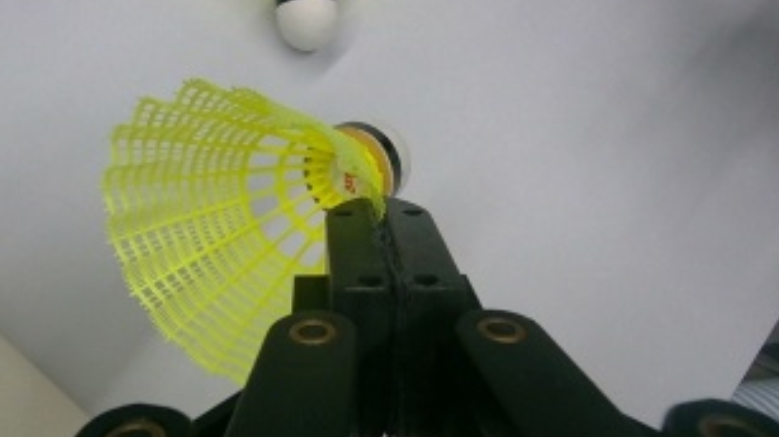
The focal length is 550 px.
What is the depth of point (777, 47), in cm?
29.5
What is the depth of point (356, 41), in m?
0.260
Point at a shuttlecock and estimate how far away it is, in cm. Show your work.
Position in the image: (305, 6)
Edges: (277, 6), (336, 6)
Size in pixels = 336 − 277 = 59 px
True size ≈ 2.5 cm
Distance from the camera = focal length × true size ÷ size in pixels = 550 × 2.5 ÷ 59 = 23.3 cm
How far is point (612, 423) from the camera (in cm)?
6.1
